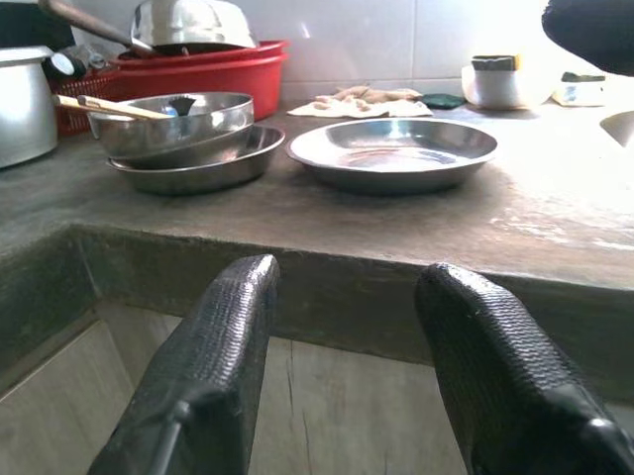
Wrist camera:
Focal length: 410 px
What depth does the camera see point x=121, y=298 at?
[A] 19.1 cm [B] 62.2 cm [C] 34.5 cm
C
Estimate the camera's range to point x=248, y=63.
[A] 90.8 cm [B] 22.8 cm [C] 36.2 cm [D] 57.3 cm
D
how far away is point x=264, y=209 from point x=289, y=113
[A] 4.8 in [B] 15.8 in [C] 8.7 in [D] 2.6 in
B
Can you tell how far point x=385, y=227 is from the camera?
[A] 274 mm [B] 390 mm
A
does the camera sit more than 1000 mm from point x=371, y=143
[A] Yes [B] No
B
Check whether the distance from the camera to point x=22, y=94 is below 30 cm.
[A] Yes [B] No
B
